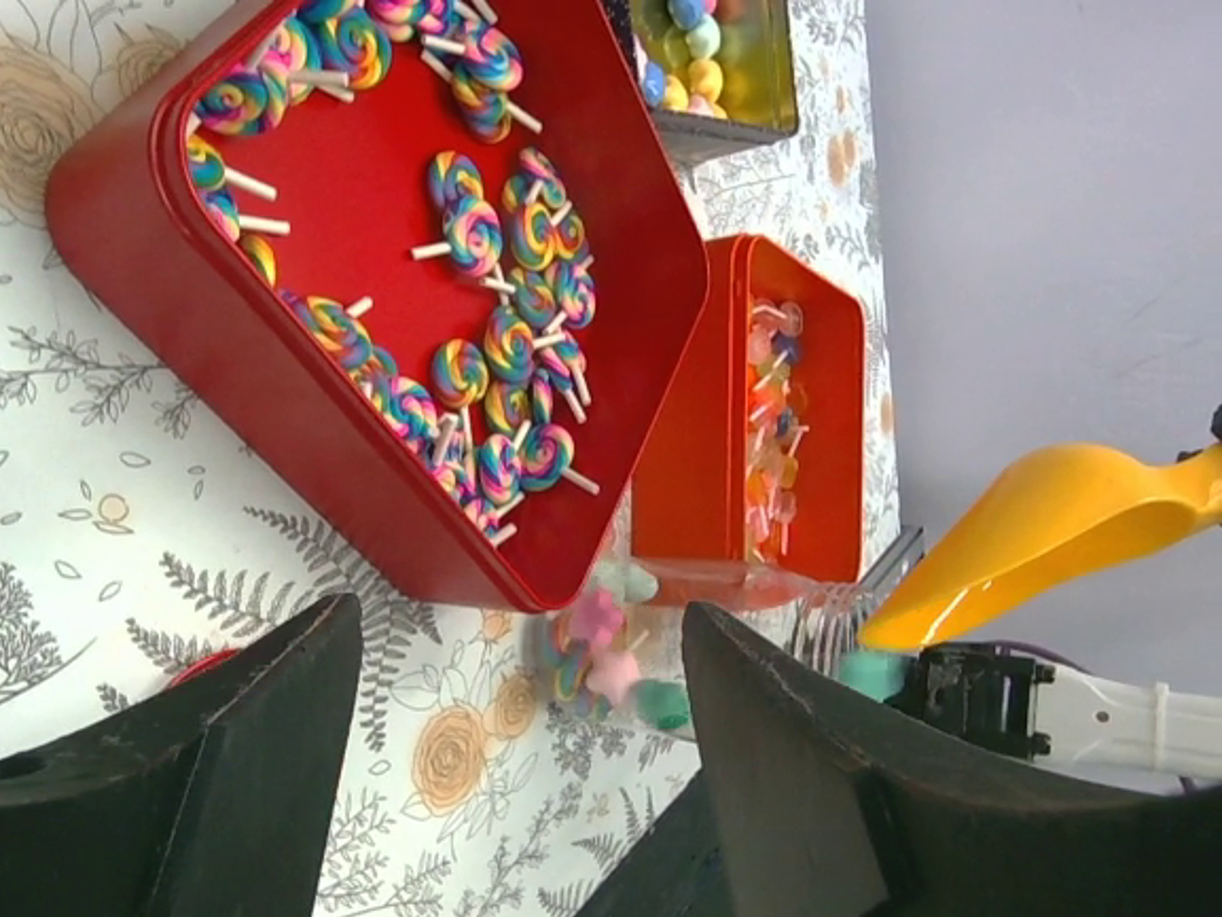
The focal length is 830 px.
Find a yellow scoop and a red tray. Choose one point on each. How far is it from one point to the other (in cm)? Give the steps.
Yellow scoop: pixel (1074, 509), depth ≈ 26.5 cm
Red tray: pixel (132, 231), depth ≈ 18.4 cm
Gap in the image plane ≈ 27.2 cm
Depth gap = 26.5 - 18.4 = 8.1 cm
Distance = √(gap in the image plane² + depth gap²) = √(27.2² + 8.1²) = 28.4 cm
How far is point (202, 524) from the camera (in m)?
0.236
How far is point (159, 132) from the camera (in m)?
0.169
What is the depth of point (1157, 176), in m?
0.660
